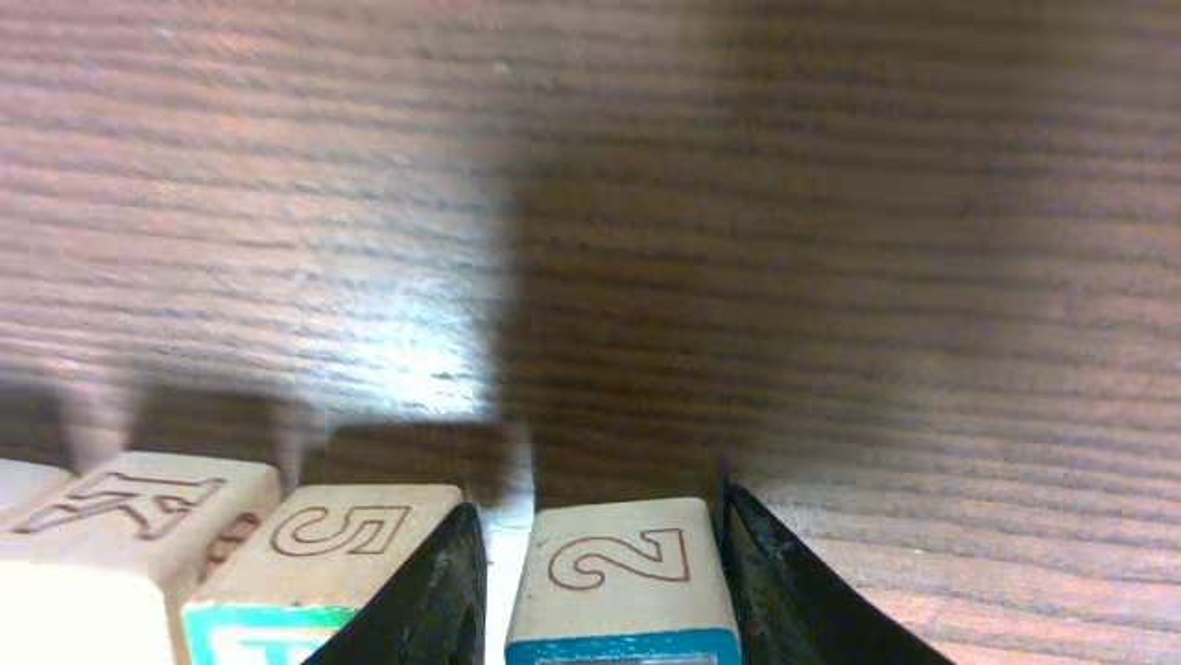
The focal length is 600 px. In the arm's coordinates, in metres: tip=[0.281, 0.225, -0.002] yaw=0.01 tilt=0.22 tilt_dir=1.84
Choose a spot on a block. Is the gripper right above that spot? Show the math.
Block: at (620, 593)
Spot straight below the gripper: (583, 550)
Offset right in the picture ≈ 0.006 m
Offset up in the picture ≈ 0.003 m
Picture right, in the arm's axes = (cos(yaw), sin(yaw)) = (cos(0.01), sin(0.01)) = (1.000, 0.010)
Picture up, in the arm's axes = (-sin(yaw), cos(yaw)) = (-0.010, 1.000)
Move = offset right · picture right + offset up · picture up = 0.006 · (1.000, 0.010) + 0.003 · (-0.010, 1.000) = (0.006, 0.003) m
New position = tip + move = (0.281, 0.225) + (0.006, 0.003) = (0.287, 0.228) m
Distance to move = √(0.006² + 0.003²) = 0.007 m
Lined up (within 0.02 m)? 0.007 < 0.02, so yes
